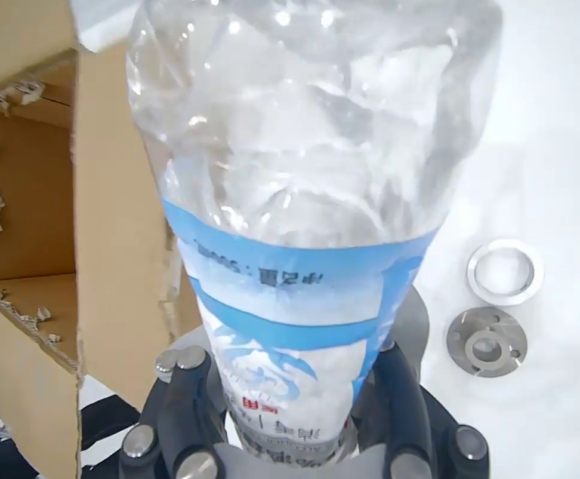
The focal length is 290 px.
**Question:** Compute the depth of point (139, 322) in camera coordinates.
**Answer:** Roughly 0.176 meters

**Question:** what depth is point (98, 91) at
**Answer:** Roughly 0.180 meters

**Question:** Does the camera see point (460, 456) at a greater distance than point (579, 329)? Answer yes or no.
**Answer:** No

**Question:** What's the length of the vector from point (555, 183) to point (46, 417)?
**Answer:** Roughly 0.472 meters

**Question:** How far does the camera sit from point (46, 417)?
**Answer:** Roughly 0.267 meters

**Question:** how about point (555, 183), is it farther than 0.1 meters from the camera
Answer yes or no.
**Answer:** Yes

